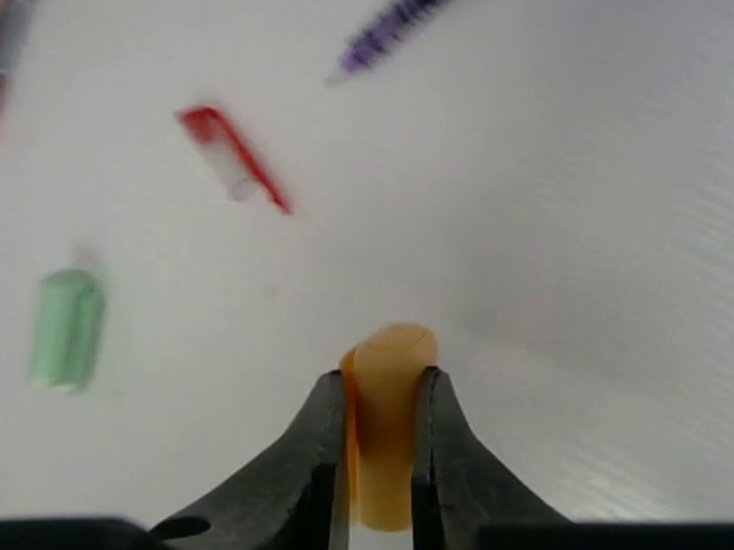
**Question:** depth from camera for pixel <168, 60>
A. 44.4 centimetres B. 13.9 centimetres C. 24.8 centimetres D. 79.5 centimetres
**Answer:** C

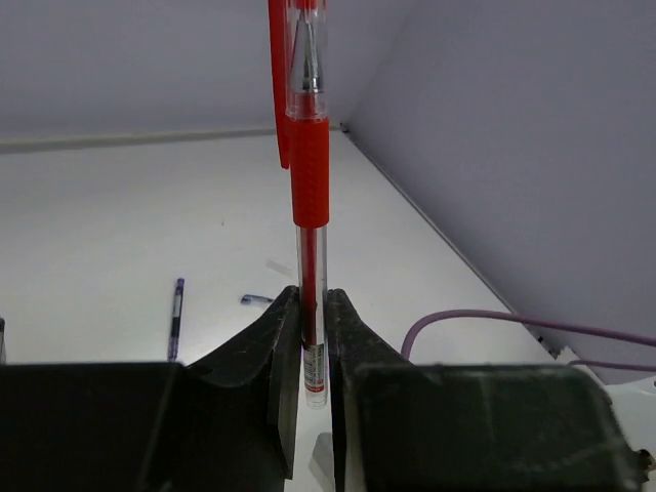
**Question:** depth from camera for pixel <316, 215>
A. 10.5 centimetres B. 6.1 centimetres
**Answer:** A

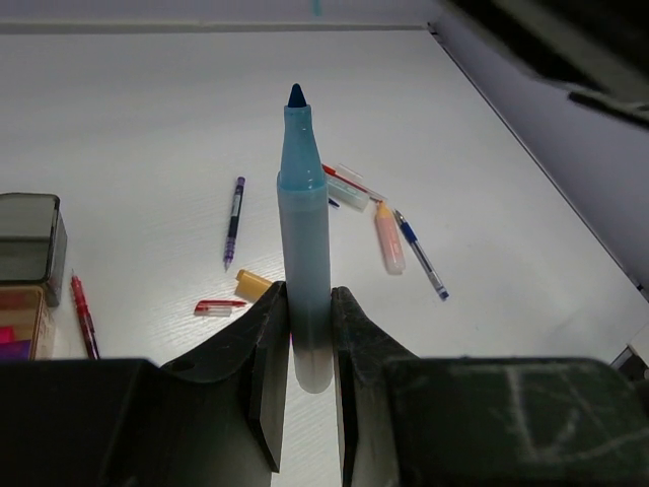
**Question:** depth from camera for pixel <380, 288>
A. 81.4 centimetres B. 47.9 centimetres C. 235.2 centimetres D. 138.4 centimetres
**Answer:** B

